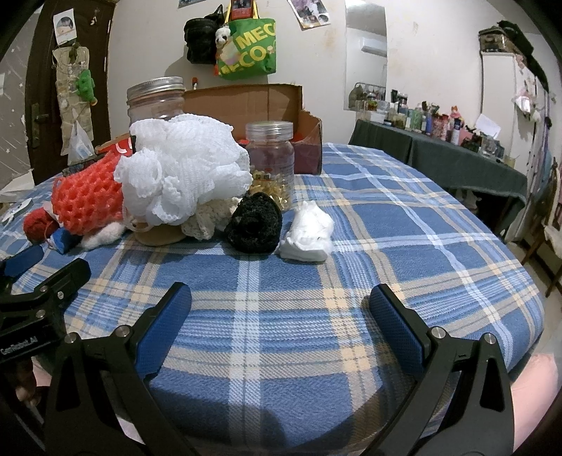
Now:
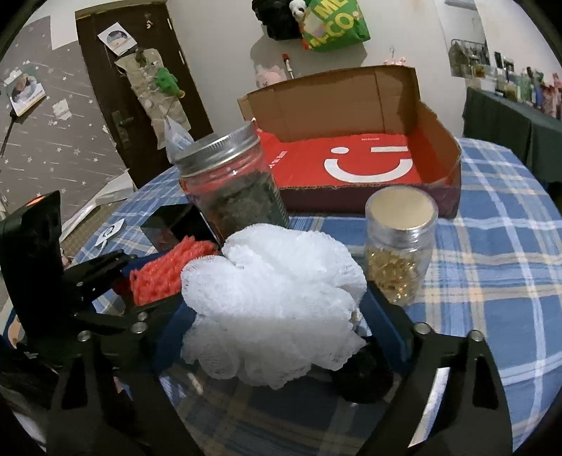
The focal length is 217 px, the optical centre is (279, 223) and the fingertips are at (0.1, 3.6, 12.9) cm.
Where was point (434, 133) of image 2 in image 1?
[307, 125]
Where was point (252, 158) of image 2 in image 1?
[177, 98]
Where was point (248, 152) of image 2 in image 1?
[176, 92]
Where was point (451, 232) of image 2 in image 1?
[317, 179]
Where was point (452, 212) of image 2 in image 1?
[317, 169]
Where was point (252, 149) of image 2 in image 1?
[179, 91]
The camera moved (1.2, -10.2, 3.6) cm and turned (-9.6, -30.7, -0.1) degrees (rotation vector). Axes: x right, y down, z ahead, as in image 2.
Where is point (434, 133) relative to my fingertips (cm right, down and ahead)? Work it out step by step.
Same point in image 1: (307, 125)
Lens distortion: too large to triangulate
Estimated depth ≈ 20.6 cm
Right of the camera ≈ 19.8 cm
Down from the camera ≈ -11.5 cm
From the fingertips = (right, down, depth) - fingertips = (19.8, -11.5, 20.6) - (0.1, 3.6, 12.9) = (19.7, -15.1, 7.7) cm
Between the fingers? no
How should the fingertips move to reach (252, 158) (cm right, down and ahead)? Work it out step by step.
Same point in image 1: (177, 98)
Lens distortion: too large to triangulate
Estimated depth ≈ 12.3 cm
Right of the camera ≈ -1.6 cm
Down from the camera ≈ -3.9 cm
From the fingertips = (right, down, depth) - fingertips = (-1.6, -3.9, 12.3) - (0.1, 3.6, 12.9) = (-1.7, -7.5, -0.6) cm
Between the fingers? no
